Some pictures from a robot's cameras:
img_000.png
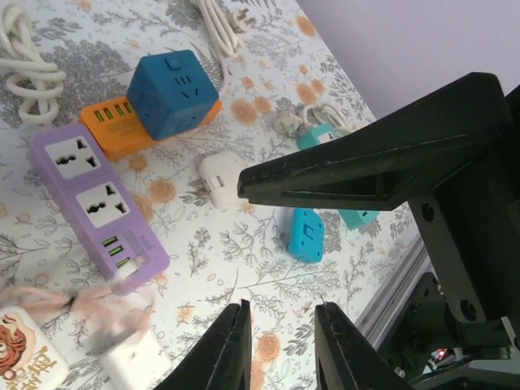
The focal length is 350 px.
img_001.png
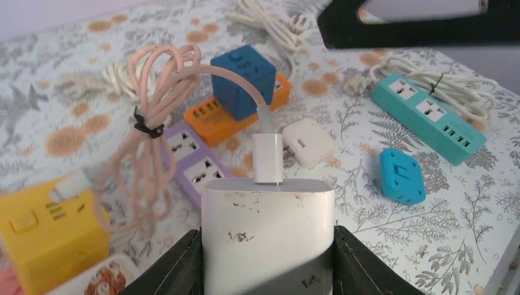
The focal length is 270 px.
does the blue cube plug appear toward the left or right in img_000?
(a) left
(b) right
a
